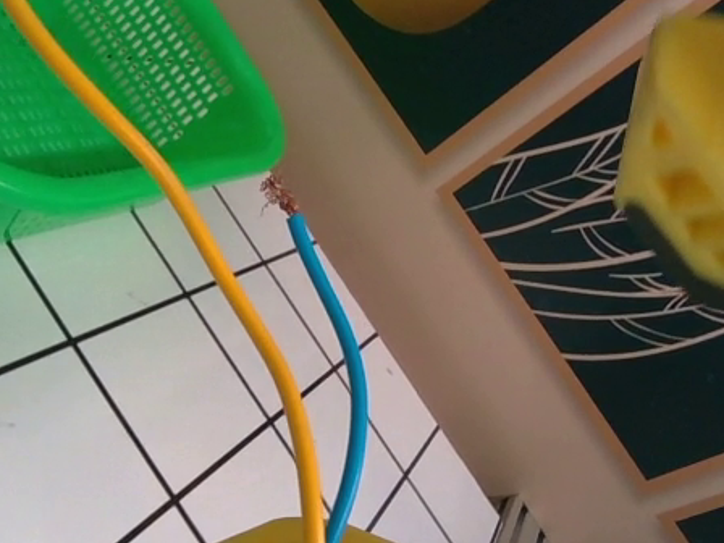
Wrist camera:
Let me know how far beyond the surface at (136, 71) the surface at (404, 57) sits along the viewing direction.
14.0 centimetres
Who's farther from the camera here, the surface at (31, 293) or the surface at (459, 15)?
the surface at (459, 15)
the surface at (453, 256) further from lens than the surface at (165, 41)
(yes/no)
yes
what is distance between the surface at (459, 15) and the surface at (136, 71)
27.6 centimetres
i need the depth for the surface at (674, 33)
12.5 centimetres
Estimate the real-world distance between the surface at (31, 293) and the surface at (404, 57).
39.3 centimetres
